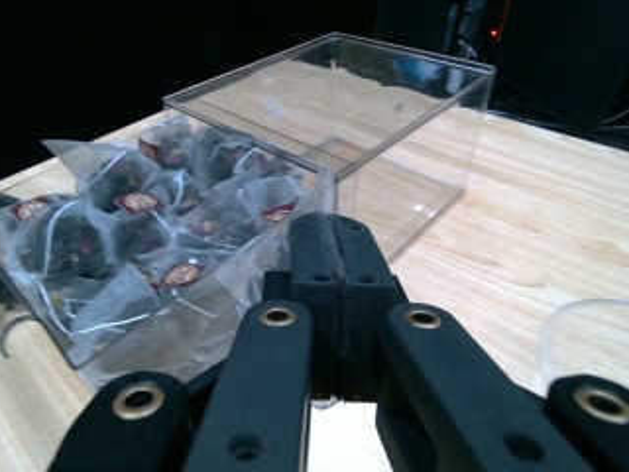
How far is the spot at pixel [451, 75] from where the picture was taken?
around 33.8 centimetres
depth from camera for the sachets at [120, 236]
around 21.4 centimetres
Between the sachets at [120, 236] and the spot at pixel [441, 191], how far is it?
around 24.0 centimetres
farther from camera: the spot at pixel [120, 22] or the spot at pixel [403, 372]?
the spot at pixel [120, 22]
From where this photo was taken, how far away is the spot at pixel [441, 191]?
around 34.3 centimetres
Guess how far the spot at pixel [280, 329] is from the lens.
around 7.1 centimetres
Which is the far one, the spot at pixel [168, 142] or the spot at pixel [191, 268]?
the spot at pixel [168, 142]
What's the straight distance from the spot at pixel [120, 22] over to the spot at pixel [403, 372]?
around 122.0 centimetres
